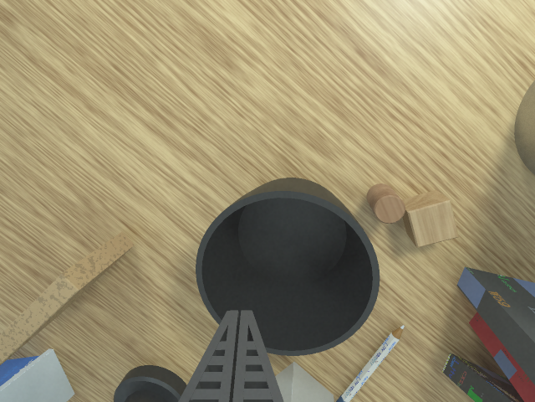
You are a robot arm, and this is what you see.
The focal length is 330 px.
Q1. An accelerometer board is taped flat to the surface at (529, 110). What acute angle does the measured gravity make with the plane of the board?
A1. ~3 degrees

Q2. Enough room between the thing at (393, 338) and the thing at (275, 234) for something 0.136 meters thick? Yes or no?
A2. No

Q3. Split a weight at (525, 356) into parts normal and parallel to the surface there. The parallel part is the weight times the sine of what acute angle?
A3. ~90 degrees

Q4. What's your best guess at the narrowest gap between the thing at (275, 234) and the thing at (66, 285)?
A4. ~0.097 meters

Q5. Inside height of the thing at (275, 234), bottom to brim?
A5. ~0.081 meters

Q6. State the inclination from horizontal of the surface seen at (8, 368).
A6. ~90 degrees

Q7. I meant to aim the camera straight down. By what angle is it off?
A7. ~18 degrees

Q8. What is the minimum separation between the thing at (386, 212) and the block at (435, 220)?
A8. ~0.004 meters

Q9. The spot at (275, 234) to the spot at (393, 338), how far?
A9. ~0.155 meters

